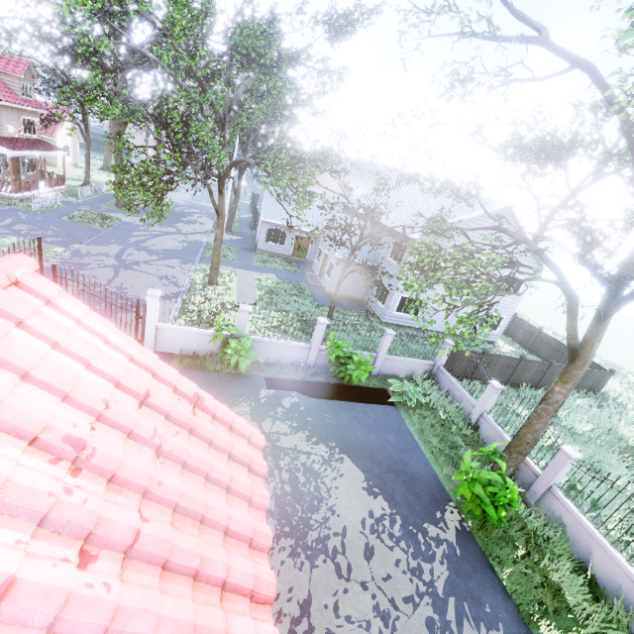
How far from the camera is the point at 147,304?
1159cm

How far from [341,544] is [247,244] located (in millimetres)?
26910

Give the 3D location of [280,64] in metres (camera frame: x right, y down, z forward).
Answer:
(-1.38, -9.64, 12.12)

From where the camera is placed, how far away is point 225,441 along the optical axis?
190 inches

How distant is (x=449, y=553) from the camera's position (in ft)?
27.7

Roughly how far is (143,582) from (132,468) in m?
1.00

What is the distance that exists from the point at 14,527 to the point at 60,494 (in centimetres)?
33

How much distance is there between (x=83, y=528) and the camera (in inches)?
102

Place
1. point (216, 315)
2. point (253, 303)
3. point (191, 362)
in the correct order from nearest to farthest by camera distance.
point (191, 362)
point (216, 315)
point (253, 303)

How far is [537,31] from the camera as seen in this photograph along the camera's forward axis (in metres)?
7.60

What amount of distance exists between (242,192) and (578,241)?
204 feet

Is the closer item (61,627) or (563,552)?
(61,627)

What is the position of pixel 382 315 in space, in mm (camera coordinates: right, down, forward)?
(4439, -100, 21359)

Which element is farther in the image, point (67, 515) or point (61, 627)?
point (67, 515)

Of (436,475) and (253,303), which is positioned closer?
(436,475)

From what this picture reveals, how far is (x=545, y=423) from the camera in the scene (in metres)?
9.97

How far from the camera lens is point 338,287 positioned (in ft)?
61.7

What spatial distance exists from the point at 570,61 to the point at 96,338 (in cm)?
1132

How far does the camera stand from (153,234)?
26156 millimetres

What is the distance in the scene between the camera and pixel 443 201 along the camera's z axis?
22547mm

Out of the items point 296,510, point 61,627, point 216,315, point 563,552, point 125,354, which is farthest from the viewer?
point 216,315

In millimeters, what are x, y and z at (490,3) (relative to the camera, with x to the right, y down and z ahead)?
(3554, -6410, 6480)

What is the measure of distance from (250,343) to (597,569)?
39.5 ft
